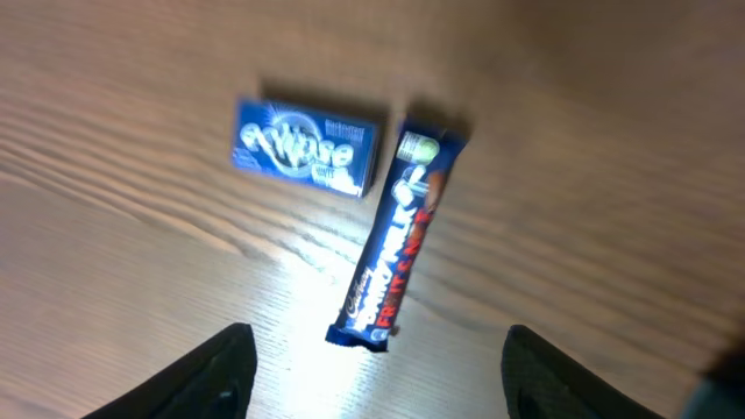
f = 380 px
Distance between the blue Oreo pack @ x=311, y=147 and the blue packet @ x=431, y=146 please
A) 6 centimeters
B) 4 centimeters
A) 6 centimeters

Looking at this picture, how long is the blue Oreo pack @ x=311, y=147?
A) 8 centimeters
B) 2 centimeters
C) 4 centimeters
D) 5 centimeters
A) 8 centimeters

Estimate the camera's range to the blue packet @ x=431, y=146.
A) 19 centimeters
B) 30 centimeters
A) 19 centimeters

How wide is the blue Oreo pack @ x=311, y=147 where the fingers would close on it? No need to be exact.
4 centimeters.

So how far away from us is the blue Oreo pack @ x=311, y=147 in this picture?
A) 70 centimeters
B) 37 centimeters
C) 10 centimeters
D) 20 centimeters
D) 20 centimeters

